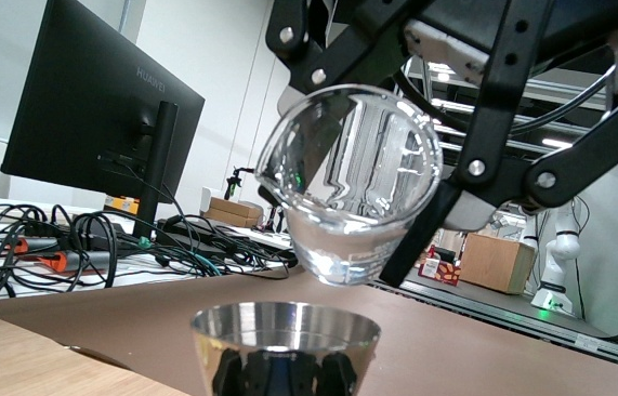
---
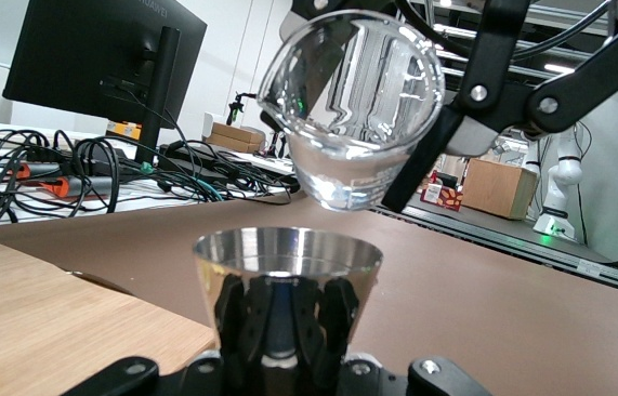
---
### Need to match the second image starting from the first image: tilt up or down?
down

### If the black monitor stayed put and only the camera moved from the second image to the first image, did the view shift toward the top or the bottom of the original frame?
the top

